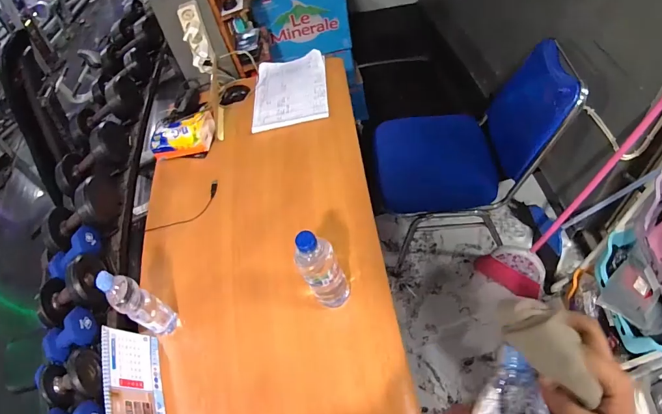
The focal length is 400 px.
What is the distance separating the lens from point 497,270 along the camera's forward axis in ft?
5.183

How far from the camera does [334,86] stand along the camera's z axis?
117.3cm

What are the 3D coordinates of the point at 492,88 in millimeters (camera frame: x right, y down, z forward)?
(886, -708, 2114)

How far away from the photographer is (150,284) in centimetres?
93.8

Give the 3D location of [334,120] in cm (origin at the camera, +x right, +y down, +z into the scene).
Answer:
(0.3, -24.0, 110.1)

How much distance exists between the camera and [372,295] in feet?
2.576

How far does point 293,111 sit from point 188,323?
645 mm

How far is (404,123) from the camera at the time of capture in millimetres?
1469

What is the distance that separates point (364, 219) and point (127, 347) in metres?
0.612

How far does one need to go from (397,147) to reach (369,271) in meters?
0.726

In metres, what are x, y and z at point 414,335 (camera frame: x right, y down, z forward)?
(0.327, 0.516, 1.529)

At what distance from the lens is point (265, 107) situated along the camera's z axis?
1.199 m

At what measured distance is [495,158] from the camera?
1.303 m

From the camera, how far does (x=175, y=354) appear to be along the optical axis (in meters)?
0.815

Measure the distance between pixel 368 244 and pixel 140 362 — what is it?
57.5 cm

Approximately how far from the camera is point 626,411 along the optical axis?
8.03 inches
